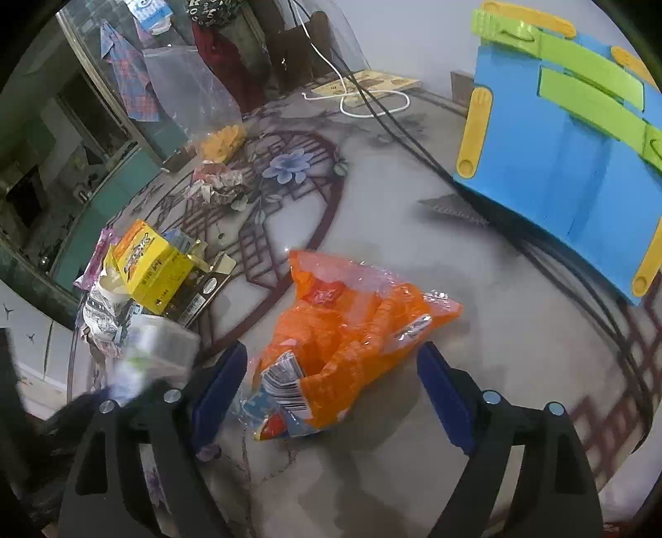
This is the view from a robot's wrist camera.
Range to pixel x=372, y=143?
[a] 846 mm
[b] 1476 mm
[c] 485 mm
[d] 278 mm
d
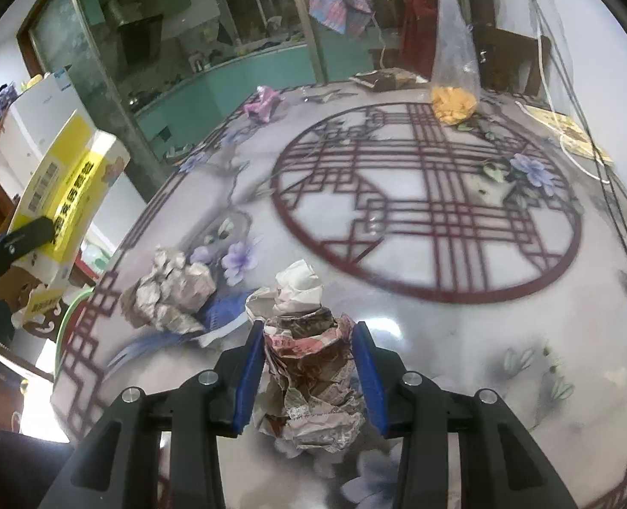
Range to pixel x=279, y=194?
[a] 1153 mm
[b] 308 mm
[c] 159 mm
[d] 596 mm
b
